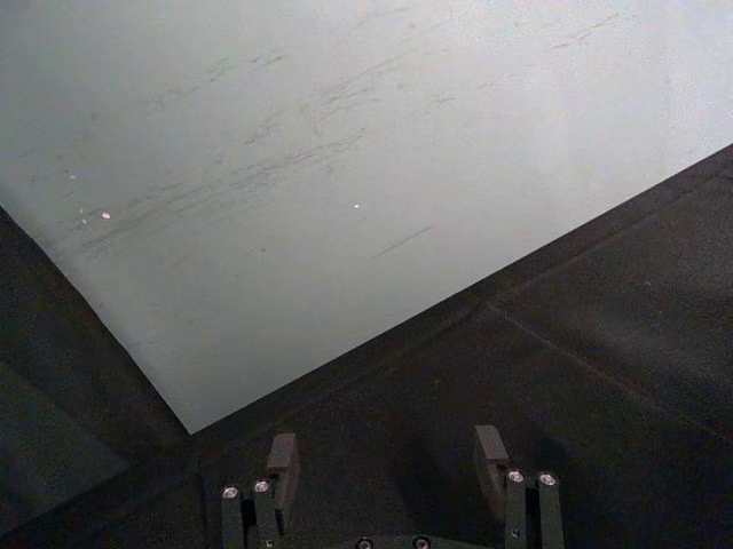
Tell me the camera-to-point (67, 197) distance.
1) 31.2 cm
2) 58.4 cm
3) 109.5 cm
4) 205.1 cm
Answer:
2) 58.4 cm
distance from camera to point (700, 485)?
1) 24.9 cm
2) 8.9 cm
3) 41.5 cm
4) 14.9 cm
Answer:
1) 24.9 cm
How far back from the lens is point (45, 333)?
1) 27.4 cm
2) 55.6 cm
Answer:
2) 55.6 cm
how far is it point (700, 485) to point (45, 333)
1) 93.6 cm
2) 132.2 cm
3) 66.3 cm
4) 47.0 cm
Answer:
3) 66.3 cm
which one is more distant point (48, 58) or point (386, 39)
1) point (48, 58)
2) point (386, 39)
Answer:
2) point (386, 39)
